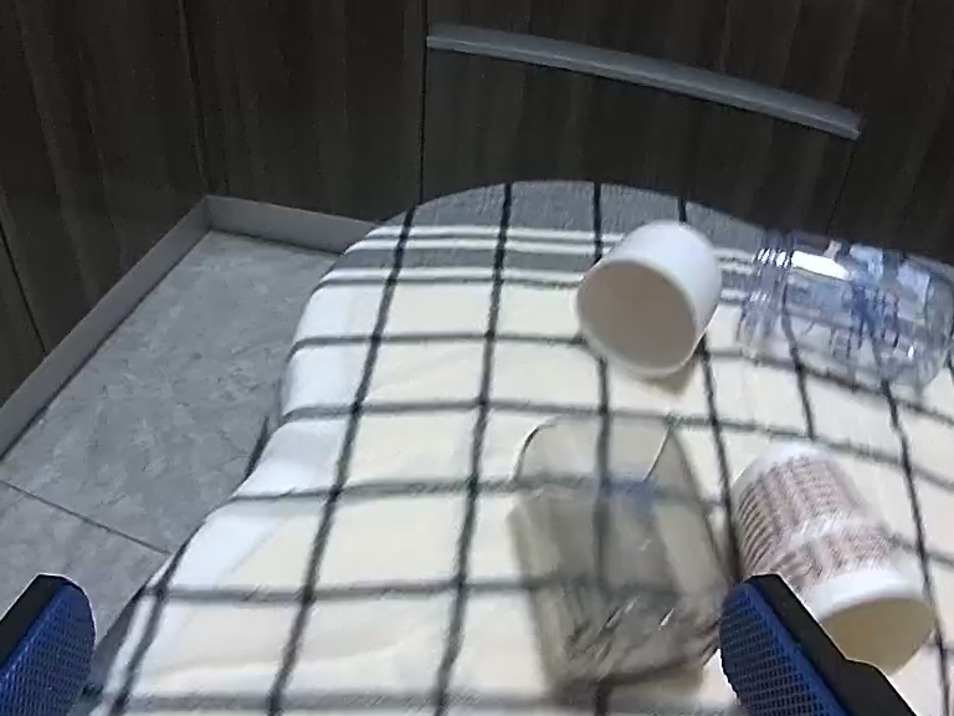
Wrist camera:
The white cup @ (646, 303) is approximately 6.5 cm in width.
Looking through the camera, the white cup @ (646, 303) is about 37.0 cm away.
